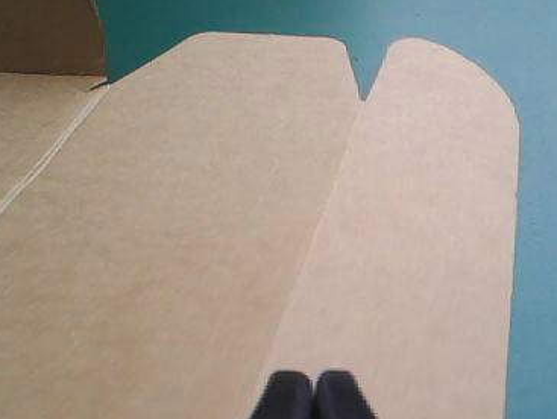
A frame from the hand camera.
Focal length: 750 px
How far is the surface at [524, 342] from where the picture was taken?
33.6 cm
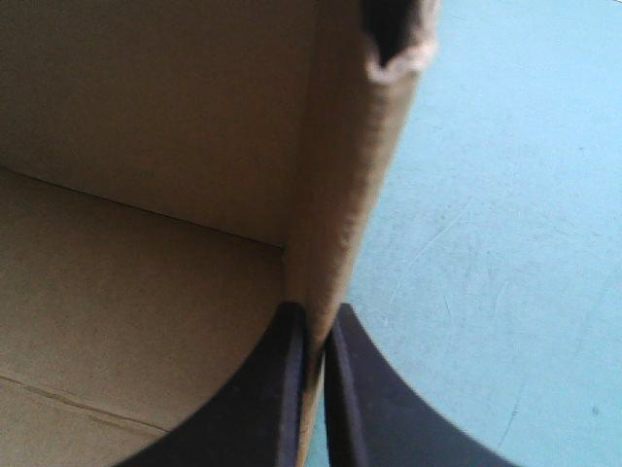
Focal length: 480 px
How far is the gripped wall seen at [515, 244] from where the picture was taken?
27.2 cm
